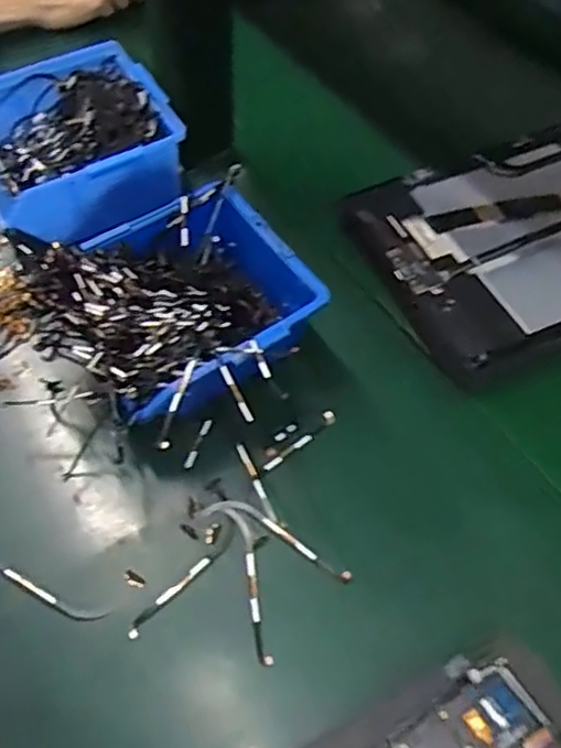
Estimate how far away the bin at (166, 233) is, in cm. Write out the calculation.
Edge pixels: (125, 400), (326, 306)
Physical size ~ 13.2 cm
Apparent size = sqrt((326 - 125)**2 + (400 - 306)**2) = 222 px
Focal length ~ 710 px
Depth = focal length * physical size / apparent size = 710 * 13.2 / 222 = 42.2 cm
